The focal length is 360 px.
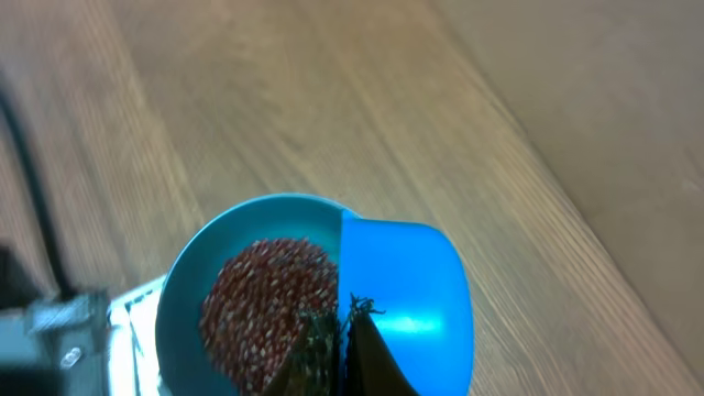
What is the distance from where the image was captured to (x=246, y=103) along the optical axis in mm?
393

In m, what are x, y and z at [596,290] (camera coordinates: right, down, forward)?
(0.268, 0.102, 0.382)

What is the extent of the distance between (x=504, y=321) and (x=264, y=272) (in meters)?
0.244

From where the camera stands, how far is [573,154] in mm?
391

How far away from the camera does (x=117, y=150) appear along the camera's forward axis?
35.7cm

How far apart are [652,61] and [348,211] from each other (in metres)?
0.281

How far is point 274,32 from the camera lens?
428 mm

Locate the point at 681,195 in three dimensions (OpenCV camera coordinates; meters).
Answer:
(0.297, -0.001, 0.316)

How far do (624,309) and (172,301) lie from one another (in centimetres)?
44.1

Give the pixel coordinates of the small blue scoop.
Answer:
(409, 294)

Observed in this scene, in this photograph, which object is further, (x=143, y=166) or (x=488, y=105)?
(x=488, y=105)

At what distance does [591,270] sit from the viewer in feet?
1.274

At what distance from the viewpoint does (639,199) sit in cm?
34.9

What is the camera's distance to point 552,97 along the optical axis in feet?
1.263

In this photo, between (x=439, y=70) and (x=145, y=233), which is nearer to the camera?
(x=145, y=233)

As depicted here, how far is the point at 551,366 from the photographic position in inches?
13.78

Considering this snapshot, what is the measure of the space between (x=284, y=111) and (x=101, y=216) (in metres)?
0.207

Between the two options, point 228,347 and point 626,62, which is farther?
point 626,62
